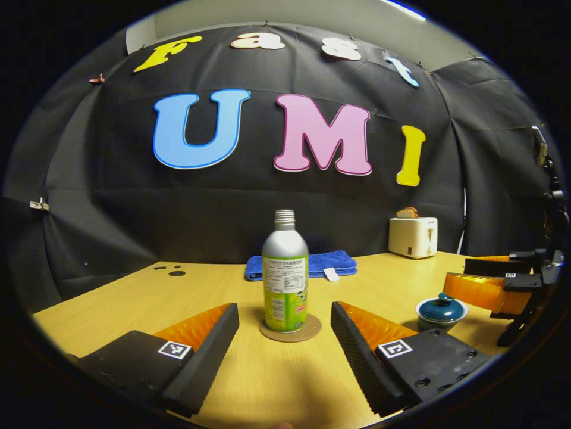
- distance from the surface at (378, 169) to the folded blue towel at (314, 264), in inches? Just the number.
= 17.7
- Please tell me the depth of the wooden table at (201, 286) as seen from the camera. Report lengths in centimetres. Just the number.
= 40.6
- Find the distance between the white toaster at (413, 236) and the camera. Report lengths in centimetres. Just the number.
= 55.4
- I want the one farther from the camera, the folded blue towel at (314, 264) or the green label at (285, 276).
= folded blue towel
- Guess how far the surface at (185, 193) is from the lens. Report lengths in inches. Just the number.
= 21.0
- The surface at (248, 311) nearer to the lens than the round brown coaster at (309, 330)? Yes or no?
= no
